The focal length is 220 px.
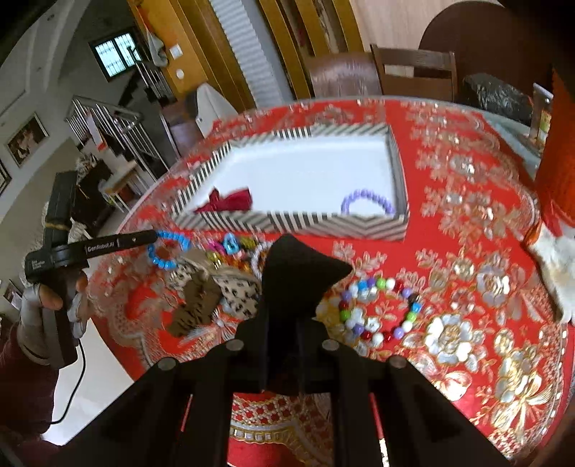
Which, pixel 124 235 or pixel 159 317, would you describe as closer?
pixel 124 235

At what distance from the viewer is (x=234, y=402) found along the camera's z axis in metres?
0.16

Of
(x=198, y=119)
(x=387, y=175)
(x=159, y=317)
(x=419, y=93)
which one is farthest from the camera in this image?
(x=198, y=119)

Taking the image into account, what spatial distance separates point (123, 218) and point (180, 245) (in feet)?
9.30

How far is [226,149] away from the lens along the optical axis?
427 millimetres

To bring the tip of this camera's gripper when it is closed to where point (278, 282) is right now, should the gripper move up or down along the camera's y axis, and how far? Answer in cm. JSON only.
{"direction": "up", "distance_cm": 1.8}

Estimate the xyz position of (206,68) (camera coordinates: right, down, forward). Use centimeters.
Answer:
(-41.1, -102.4, 91.2)

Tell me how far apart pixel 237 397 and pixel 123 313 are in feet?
0.74

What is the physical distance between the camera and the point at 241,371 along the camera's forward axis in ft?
0.22

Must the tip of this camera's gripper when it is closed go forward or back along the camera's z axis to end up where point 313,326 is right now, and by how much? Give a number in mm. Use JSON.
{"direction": "back", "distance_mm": 37}

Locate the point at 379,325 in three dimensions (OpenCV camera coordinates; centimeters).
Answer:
(8.6, 6.8, 16.4)

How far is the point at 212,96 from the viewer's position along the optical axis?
34.60 inches

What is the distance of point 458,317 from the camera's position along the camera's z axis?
138mm

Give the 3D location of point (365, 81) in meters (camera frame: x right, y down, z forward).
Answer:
(0.405, -0.759, 0.744)

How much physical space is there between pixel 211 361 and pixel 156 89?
13.786 ft

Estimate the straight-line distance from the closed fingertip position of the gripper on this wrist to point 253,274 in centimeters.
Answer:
9.5

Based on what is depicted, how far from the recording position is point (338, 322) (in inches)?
7.03

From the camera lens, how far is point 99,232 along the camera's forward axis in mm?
2488

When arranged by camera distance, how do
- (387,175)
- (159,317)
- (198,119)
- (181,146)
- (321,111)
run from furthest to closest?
(181,146)
(198,119)
(321,111)
(387,175)
(159,317)

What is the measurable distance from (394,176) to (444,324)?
0.21m

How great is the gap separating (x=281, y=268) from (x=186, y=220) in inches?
9.65

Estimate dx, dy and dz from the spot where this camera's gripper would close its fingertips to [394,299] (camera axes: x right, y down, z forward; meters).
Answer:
(0.104, 0.012, 0.044)

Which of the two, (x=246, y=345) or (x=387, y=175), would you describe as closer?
(x=246, y=345)

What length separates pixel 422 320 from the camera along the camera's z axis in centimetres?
15.1

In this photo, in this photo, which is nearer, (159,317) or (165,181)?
(159,317)

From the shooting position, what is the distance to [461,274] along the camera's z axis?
0.16 meters

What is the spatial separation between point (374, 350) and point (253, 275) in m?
0.14
